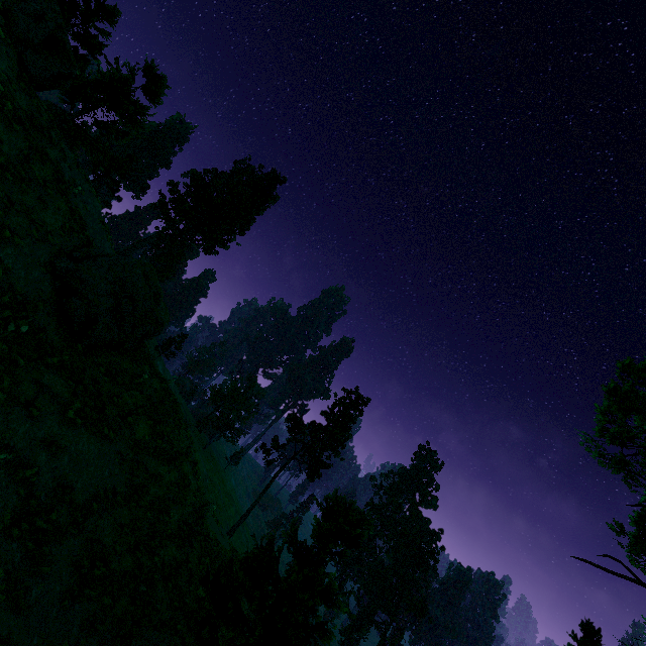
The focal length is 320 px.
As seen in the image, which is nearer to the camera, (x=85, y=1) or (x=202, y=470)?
(x=85, y=1)

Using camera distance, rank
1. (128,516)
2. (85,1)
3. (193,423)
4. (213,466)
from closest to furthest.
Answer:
(128,516) < (85,1) < (213,466) < (193,423)

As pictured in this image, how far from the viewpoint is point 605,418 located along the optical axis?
18.9 m

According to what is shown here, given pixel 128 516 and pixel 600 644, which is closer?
pixel 128 516

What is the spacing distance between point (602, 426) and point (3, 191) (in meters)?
29.3

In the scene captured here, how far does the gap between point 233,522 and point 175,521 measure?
39.3 meters

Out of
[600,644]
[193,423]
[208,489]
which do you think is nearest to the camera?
[600,644]

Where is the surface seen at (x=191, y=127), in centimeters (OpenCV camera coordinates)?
(-3143, -4660, 7706)

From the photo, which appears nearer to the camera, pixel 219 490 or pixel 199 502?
pixel 199 502

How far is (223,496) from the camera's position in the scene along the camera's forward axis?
158ft

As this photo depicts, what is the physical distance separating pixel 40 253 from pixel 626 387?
2737 cm

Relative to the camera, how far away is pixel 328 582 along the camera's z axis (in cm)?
898

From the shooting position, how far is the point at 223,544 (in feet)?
88.8

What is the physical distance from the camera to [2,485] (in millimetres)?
7875

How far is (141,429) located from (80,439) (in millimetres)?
3572

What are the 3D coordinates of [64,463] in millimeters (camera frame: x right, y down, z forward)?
(-7703, 4189, 9609)

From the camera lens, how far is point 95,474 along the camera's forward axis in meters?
10.8

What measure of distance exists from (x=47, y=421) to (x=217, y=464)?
50.7 meters

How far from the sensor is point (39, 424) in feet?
30.1

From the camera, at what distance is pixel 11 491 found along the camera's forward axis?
8039 mm

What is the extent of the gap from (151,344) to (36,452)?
3023 centimetres

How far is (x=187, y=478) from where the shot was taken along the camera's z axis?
15.9 metres

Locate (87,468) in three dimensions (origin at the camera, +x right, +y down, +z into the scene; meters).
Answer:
(-7.66, 4.74, 10.50)
